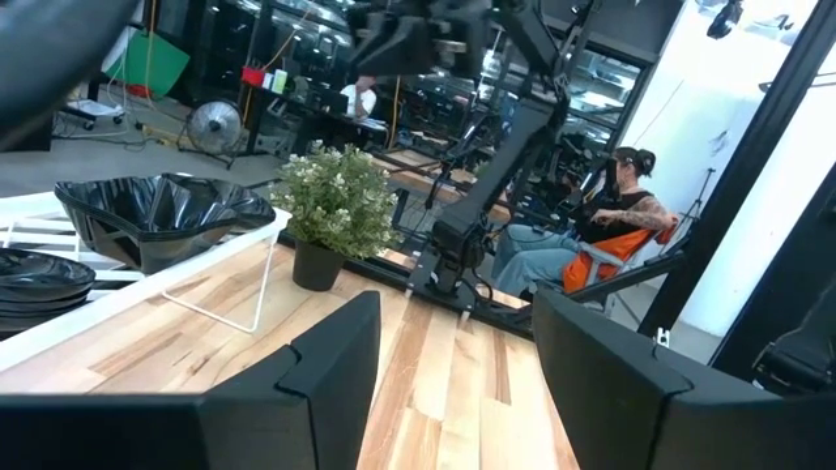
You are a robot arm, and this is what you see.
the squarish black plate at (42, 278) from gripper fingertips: 23.1 centimeters
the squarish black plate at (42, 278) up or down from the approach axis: down
